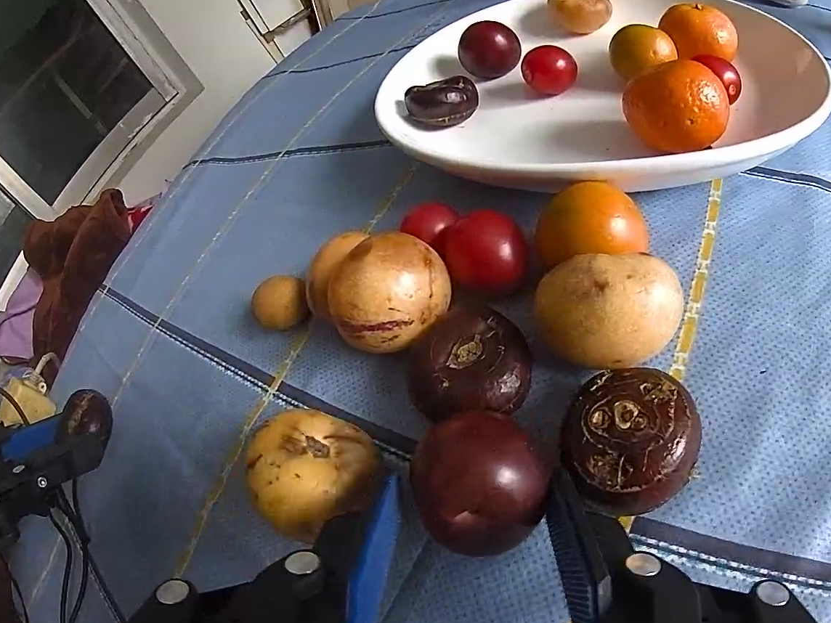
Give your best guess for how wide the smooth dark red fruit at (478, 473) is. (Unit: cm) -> I'd say 3.5 centimetres.
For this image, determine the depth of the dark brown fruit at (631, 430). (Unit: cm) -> Approximately 11.0 centimetres.
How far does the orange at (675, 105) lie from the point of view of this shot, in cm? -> 13.7 centimetres, roughly.
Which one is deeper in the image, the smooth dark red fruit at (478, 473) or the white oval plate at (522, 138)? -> The farther one is the white oval plate.
